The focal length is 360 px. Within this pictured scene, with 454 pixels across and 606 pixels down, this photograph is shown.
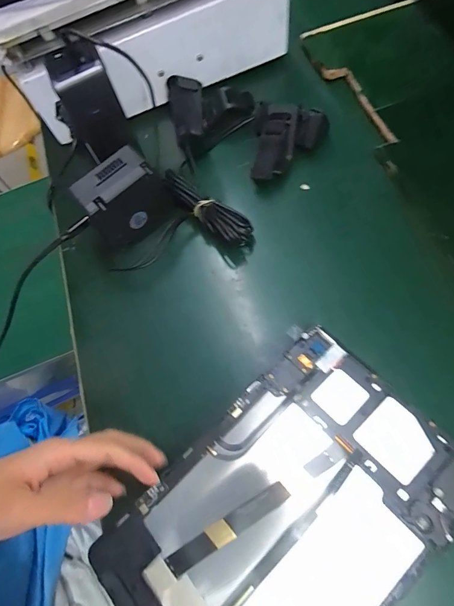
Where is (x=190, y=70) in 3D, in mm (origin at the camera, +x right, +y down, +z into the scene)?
(-46, -273, 405)

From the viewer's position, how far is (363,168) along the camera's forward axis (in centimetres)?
36.9

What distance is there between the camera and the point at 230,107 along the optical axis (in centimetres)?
38.5

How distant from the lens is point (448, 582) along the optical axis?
0.26m

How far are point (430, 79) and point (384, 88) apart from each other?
47mm

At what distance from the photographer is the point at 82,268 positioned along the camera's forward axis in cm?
38.6

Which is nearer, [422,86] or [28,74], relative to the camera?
[28,74]

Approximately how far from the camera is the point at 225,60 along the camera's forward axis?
40.7 centimetres

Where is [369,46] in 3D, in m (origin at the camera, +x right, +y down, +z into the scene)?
(0.164, -0.303, 0.423)

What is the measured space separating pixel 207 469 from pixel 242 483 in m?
0.03

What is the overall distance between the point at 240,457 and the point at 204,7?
427 millimetres

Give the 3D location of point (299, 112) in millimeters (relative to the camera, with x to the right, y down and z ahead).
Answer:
(72, -196, 365)

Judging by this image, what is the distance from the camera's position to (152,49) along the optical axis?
0.37 meters

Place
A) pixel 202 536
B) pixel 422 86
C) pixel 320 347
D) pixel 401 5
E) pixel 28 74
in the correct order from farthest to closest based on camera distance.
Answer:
1. pixel 401 5
2. pixel 422 86
3. pixel 28 74
4. pixel 320 347
5. pixel 202 536

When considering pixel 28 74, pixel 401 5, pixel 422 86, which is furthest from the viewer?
pixel 401 5

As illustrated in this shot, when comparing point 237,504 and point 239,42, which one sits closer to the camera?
point 237,504

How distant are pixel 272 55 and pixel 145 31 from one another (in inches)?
6.19

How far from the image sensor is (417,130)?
369mm

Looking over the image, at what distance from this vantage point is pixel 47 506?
223 millimetres

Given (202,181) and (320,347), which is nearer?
(320,347)

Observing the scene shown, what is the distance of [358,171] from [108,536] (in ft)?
1.27

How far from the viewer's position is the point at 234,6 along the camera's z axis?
1.193 feet

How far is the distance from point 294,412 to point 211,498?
8.7cm
